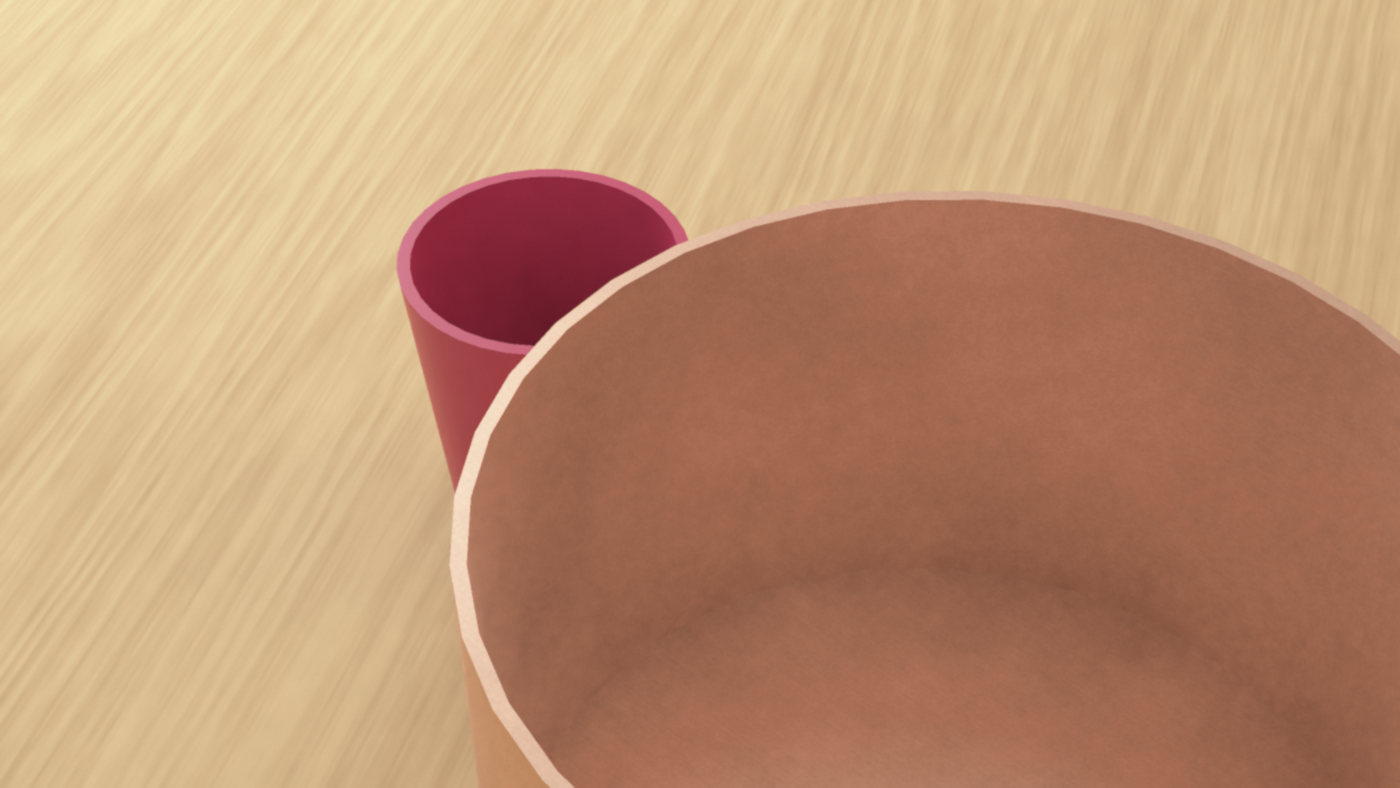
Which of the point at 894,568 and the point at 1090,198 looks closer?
the point at 894,568

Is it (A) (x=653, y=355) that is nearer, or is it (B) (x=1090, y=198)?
(A) (x=653, y=355)

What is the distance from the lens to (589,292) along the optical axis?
57.4 centimetres

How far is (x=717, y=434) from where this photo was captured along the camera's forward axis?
522mm

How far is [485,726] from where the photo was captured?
0.406 meters

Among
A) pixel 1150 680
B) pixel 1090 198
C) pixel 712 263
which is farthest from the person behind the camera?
pixel 1090 198

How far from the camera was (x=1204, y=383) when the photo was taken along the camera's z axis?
1.666ft

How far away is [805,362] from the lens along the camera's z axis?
52.1 cm

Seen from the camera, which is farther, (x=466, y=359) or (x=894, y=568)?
(x=894, y=568)

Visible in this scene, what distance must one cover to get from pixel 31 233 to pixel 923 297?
28.8cm

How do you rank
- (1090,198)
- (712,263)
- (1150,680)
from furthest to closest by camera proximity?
(1090,198) > (1150,680) > (712,263)

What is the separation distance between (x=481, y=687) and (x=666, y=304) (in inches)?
4.61

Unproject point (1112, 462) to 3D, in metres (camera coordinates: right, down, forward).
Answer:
(0.095, 0.016, 0.535)

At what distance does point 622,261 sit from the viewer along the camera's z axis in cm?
56.4

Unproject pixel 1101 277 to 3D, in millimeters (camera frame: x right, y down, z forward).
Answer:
(87, -25, 504)

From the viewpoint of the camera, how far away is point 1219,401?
19.99 inches

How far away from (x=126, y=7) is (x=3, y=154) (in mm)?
83

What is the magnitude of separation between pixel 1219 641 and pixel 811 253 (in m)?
0.139

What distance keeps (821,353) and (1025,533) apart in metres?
0.076

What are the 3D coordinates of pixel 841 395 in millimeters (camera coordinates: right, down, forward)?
(32, 0, 530)

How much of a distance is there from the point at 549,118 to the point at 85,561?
0.706 ft

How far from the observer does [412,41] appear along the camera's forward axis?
2.439 feet

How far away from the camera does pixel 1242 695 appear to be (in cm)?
54.1
